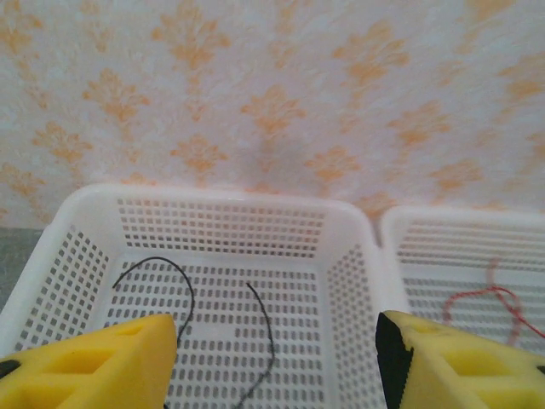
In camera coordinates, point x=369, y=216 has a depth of 43.2 centimetres.
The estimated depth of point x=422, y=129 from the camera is 32.5 centimetres.
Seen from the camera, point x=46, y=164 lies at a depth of 36.8 centimetres.
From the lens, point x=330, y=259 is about 43.1 centimetres away.
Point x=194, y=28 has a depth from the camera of 25.2 centimetres.
